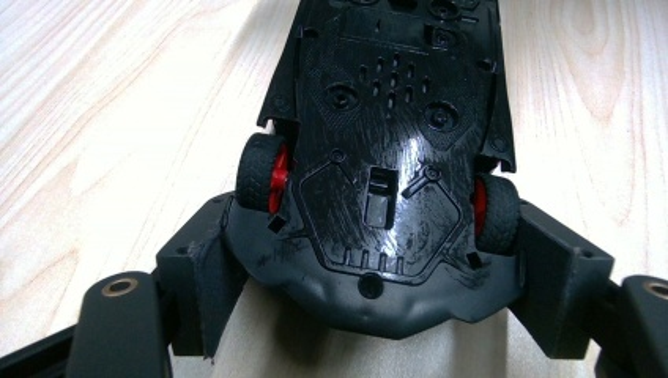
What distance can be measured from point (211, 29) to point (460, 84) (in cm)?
13.0

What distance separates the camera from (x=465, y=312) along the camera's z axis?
2.67 inches

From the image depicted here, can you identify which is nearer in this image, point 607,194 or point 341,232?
point 341,232

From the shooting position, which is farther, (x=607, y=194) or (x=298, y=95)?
(x=607, y=194)

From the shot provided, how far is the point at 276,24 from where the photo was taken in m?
0.164

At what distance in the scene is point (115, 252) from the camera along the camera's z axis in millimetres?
110

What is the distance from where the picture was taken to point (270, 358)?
9.4 cm

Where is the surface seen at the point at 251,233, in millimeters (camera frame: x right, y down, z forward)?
(-18, 10, 74)

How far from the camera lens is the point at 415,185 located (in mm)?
74

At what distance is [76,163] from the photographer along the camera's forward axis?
128 mm

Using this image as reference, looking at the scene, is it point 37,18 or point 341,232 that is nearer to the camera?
point 341,232

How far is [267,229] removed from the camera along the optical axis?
0.073 metres

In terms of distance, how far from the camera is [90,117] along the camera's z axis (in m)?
0.139

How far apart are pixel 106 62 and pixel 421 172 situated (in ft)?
0.510

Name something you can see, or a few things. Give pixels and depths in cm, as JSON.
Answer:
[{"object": "toy car", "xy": [386, 158], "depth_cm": 7.6}]

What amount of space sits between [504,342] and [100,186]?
0.142m

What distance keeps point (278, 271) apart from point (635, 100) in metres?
0.157

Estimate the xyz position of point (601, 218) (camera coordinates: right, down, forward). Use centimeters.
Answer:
(8.8, 1.0, 11.1)
